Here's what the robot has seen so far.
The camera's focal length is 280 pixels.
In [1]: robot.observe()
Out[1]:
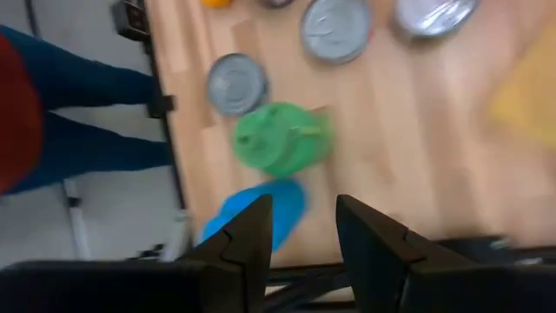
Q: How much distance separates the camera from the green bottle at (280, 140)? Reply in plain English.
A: That's 26.9 centimetres.
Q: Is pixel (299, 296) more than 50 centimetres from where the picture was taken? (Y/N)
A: N
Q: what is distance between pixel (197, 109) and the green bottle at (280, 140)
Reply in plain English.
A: The distance is about 23.7 centimetres.
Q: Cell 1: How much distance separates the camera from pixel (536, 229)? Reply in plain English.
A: Maybe 31.7 centimetres.
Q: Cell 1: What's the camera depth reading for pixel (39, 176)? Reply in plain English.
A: It's roughly 63.7 centimetres from the lens.
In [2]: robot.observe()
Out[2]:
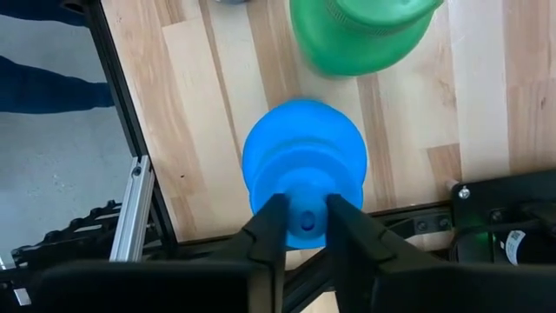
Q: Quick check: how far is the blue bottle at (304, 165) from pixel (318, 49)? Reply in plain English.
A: 7.6 centimetres or so.
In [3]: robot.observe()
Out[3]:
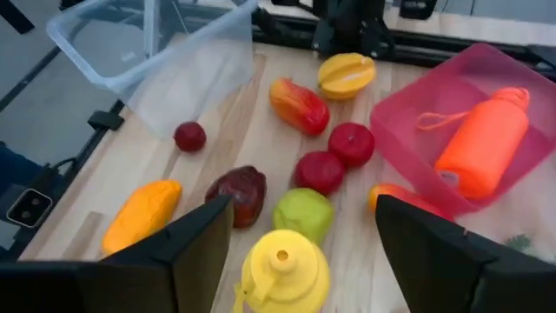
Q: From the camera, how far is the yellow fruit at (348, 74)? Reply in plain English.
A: Close to 46.6 centimetres.
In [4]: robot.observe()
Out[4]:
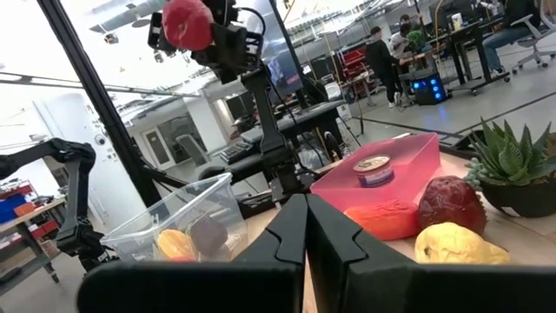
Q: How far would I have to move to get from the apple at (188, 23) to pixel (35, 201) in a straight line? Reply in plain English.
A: Somewhere around 418.3 centimetres.
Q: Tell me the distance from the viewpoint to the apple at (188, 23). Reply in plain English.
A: Somewhere near 39.7 centimetres.
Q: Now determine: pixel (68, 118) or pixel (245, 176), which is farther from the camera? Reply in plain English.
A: The more distant is pixel (68, 118).
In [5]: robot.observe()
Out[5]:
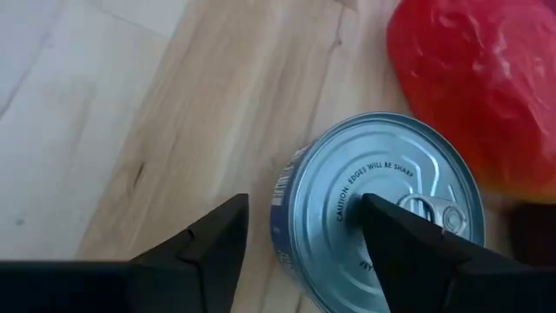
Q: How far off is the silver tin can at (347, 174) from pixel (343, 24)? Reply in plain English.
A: Best guess: 8.8 centimetres.
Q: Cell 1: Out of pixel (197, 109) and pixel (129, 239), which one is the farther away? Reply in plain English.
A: Farther: pixel (129, 239)
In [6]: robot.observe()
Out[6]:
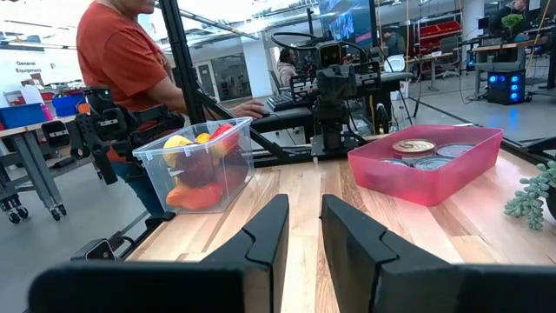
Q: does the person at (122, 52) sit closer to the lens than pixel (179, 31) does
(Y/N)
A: N
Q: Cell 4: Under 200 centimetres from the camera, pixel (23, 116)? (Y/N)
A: N
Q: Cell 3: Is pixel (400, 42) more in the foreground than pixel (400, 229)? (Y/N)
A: N
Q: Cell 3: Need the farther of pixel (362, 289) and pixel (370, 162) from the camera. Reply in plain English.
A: That's pixel (370, 162).
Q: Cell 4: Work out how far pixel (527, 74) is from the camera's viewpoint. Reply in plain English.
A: Looks like 386.4 centimetres.
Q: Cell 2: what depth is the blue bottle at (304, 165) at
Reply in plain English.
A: Estimated at 12.0 centimetres.
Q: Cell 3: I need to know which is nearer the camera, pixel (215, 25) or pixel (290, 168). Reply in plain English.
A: The closer one is pixel (215, 25).
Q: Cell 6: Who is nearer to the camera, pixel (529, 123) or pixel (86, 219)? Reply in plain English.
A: It looks like pixel (86, 219) is nearer.
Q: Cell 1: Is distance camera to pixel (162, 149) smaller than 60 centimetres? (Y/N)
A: N
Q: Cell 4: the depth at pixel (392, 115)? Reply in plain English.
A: Around 465.1 centimetres.
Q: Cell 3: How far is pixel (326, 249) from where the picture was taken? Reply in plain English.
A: Looks like 36.7 centimetres.
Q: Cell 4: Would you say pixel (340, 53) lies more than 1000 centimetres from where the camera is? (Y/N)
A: N
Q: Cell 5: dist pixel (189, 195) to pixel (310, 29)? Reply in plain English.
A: Approximately 10.0 centimetres.
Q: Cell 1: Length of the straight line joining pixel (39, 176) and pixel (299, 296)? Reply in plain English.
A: Roughly 65.4 centimetres in a straight line.
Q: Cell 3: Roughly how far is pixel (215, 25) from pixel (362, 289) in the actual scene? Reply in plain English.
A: Best guess: 38.3 centimetres.
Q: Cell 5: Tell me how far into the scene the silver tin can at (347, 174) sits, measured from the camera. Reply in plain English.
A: Approximately 10.8 centimetres.
